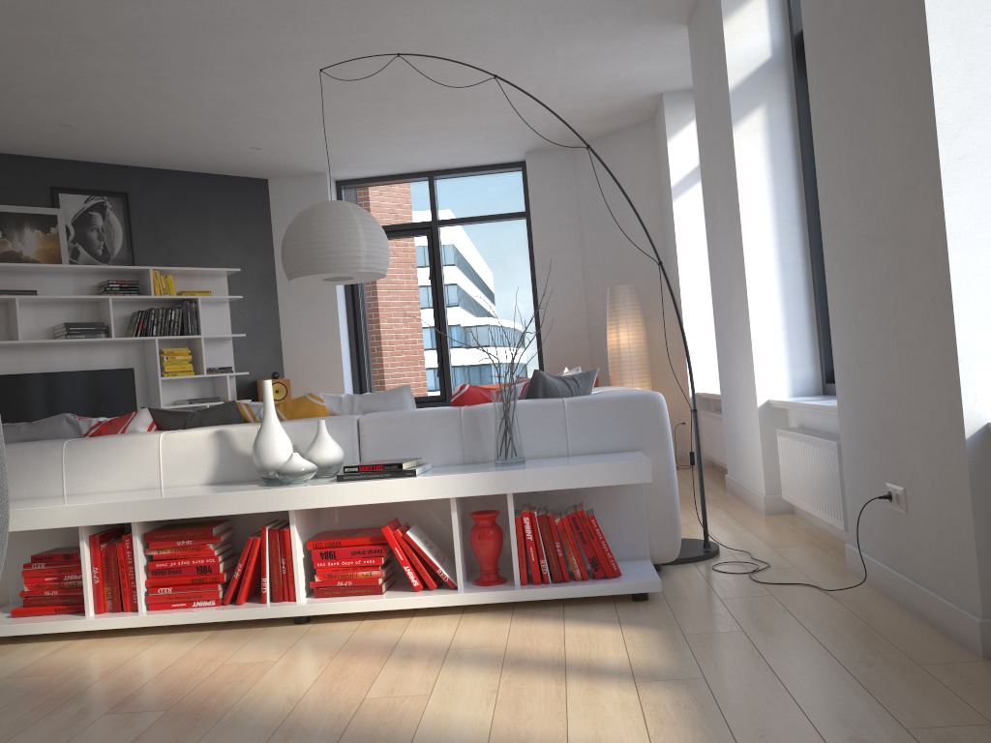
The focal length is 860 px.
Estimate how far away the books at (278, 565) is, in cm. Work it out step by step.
Endpoints: (276, 523), (279, 602)
True size ≈ 29.9 cm
Size in pixels = sqrt((279 - 276)^2 + (602 - 523)^2) = 79 px
Distance from the camera = focal length * true size / size in pixels = 860 * 29.9 / 79 = 325.5 cm
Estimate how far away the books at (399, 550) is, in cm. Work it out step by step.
Endpoints: (388, 523), (416, 591)
True size ≈ 27.7 cm
Size in pixels = sqrt((416 - 388)^2 + (591 - 523)^2) = 74 px
Distance from the camera = focal length * true size / size in pixels = 860 * 27.7 / 74 = 321.9 cm
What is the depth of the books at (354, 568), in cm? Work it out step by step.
Endpoints: (315, 571), (393, 562)
True size ≈ 29.3 cm
Size in pixels = sqrt((393 - 315)^2 + (571 - 562)^2) = 79 px
Distance from the camera = focal length * true size / size in pixels = 860 * 29.3 / 79 = 319.0 cm
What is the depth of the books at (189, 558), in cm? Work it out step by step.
Endpoints: (147, 567), (232, 551)
True size ≈ 32.8 cm
Size in pixels = sqrt((232 - 147)^2 + (567 - 551)^2) = 86 px
Distance from the camera = focal length * true size / size in pixels = 860 * 32.8 / 86 = 328.0 cm
